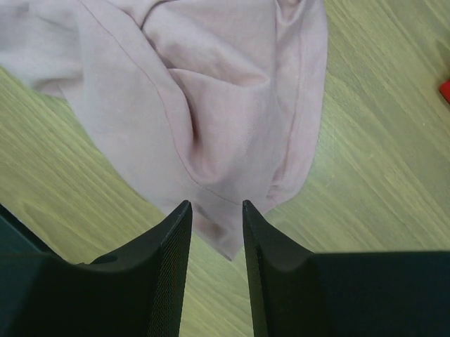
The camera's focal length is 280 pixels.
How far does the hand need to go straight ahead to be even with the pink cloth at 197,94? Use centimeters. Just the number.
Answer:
9.2
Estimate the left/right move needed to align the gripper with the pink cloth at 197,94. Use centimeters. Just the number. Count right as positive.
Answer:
-1.4
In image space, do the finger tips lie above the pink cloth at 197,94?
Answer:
no
